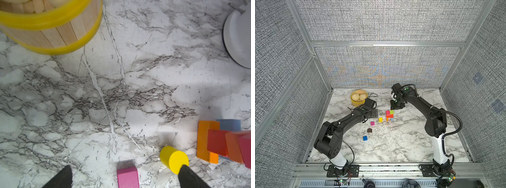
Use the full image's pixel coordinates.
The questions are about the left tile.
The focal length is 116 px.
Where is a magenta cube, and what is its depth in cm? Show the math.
Location: (128, 179)
Edge pixels: (118, 183), (138, 180)
Span in the image = √((138 - 118)² + (183 - 180)²) = 20 px
Physical span ≈ 3.0 cm
Distance from the camera = focal length · physical span / span in the image = 116 · 3.0 / 20 = 17.4 cm
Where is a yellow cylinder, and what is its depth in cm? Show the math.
Location: (174, 158)
Edge pixels: (166, 167), (180, 151)
Span in the image = √((180 - 166)² + (167 - 151)²) = 21 px
Physical span ≈ 2.9 cm
Distance from the camera = focal length · physical span / span in the image = 116 · 2.9 / 21 = 16.0 cm
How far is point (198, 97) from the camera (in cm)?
20.7
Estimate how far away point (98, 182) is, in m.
0.173
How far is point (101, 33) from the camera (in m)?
0.197
